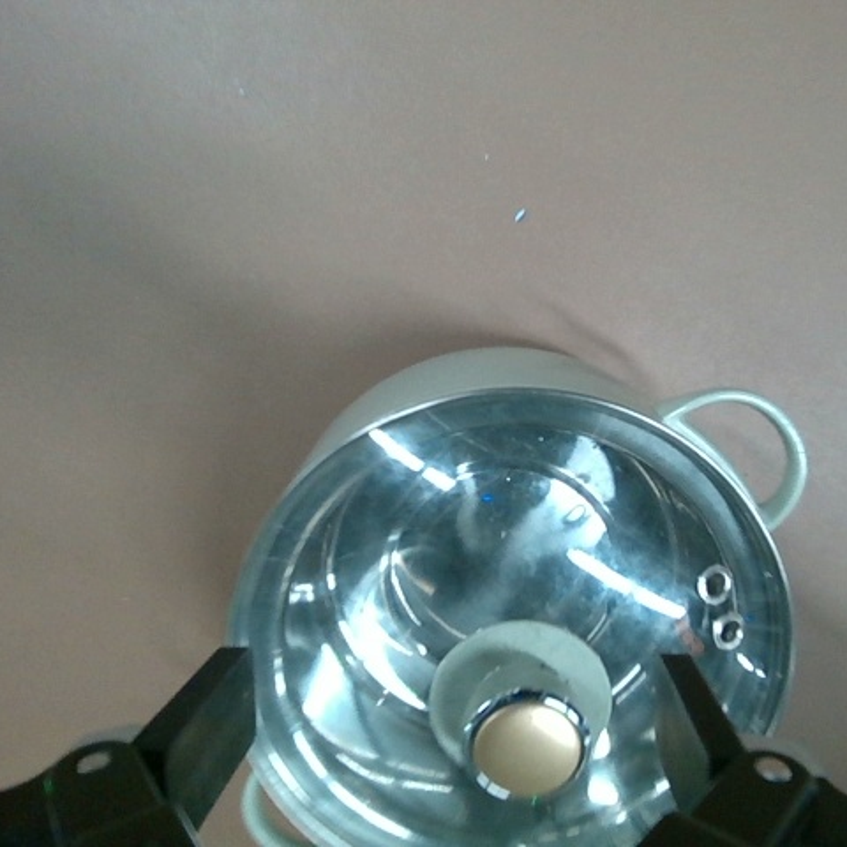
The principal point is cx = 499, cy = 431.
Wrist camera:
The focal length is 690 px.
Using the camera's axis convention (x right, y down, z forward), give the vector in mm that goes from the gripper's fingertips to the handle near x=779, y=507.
132, -29, 133
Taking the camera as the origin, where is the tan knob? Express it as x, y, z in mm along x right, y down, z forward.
9, 108, 232
